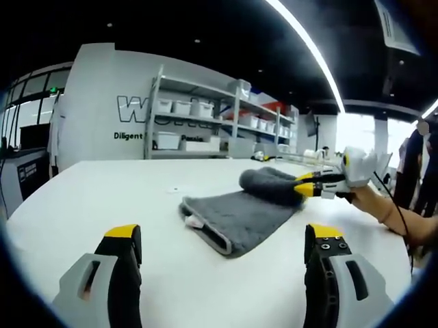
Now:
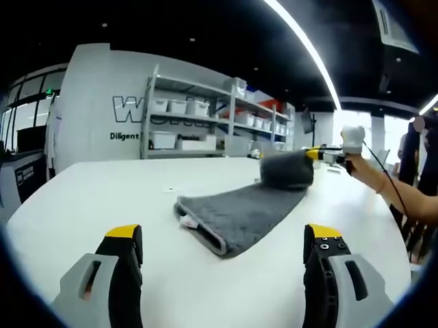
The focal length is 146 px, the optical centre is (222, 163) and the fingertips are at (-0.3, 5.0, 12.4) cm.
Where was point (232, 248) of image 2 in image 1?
[238, 248]
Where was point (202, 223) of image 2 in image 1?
[207, 223]
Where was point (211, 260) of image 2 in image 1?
[216, 259]
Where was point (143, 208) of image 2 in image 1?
[147, 208]
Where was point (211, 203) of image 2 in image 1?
[216, 203]
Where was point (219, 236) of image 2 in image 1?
[224, 236]
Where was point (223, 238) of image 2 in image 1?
[228, 238]
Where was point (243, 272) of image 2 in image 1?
[248, 272]
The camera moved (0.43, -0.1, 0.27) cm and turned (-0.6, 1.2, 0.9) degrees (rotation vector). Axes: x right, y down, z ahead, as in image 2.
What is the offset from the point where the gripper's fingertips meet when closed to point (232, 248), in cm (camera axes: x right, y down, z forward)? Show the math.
Same point in image 1: (238, 248)
Lens distortion: too large to triangulate
Depth by eye: about 16.4 cm
Right of the camera: about 1.4 cm
Down from the camera: about 10.9 cm
Offset = (right, down, depth) - fingertips = (1.4, 10.9, 16.4) - (-0.3, 5.0, 12.4) = (1.7, 5.9, 4.0) cm
Between the fingers? no
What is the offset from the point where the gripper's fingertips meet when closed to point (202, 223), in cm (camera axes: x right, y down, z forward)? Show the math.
Same point in image 1: (207, 223)
Lens distortion: small
With the camera's turn undone = (207, 223) rotated by (0.6, -1.2, -0.9) degrees = (205, 222)
Parallax in x = 205 - 202 = 3 px, too small to triangulate
Depth by eye: about 20.1 cm
Right of the camera: about -2.9 cm
Down from the camera: about 8.8 cm
Offset = (right, down, depth) - fingertips = (-2.9, 8.8, 20.1) - (-0.3, 5.0, 12.4) = (-2.6, 3.8, 7.7) cm
Between the fingers? no
